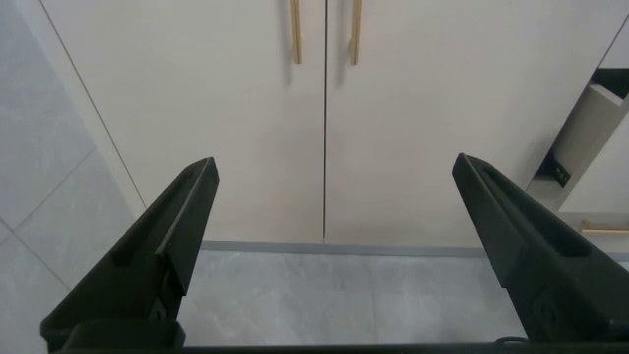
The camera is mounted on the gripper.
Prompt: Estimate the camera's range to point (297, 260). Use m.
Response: 0.844 m from the camera.

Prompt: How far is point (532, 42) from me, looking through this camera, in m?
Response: Roughly 0.448 m.

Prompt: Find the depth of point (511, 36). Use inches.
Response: Approximately 17.5 in.

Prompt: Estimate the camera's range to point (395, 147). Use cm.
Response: 57.5 cm.

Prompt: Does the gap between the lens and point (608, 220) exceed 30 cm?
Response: Yes

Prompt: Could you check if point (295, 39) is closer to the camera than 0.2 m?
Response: No

